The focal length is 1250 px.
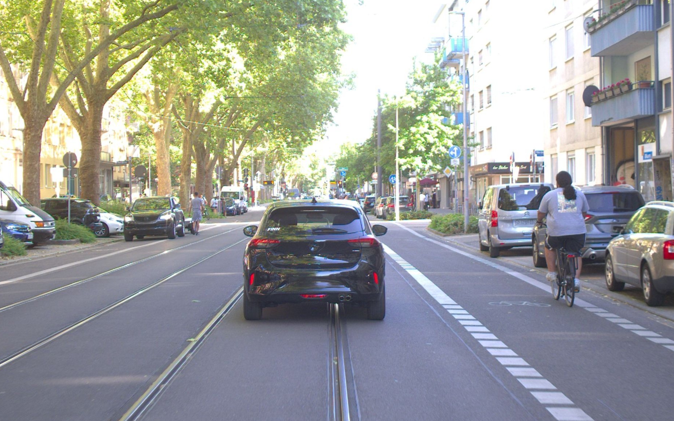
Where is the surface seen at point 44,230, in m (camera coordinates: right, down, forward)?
(-9.26, 0.63, 39.58)

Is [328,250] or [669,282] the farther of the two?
[669,282]

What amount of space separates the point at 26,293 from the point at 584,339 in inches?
387

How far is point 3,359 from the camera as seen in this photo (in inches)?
457

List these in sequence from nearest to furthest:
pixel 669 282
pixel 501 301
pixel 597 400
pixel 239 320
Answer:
pixel 597 400, pixel 239 320, pixel 669 282, pixel 501 301

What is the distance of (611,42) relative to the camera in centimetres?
4611

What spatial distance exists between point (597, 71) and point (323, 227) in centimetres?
3901

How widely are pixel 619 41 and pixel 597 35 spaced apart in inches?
274

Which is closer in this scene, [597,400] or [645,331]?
[597,400]

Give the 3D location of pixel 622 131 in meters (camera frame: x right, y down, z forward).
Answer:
(10.89, -3.01, 47.61)

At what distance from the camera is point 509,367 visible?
37.3ft

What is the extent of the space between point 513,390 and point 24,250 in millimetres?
26819

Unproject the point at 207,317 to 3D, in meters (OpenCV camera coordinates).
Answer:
(-1.62, 1.32, 15.55)

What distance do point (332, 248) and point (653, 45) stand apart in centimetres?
3274

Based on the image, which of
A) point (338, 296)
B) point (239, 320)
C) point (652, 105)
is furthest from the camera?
point (652, 105)

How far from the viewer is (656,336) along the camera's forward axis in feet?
46.9

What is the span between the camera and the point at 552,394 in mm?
9816

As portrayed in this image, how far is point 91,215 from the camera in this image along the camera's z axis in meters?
48.1

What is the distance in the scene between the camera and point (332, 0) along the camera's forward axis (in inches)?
1850

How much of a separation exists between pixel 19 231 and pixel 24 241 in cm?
185

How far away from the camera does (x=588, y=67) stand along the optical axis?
53108 mm

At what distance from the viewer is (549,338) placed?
1379 centimetres

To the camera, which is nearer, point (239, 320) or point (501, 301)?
point (239, 320)
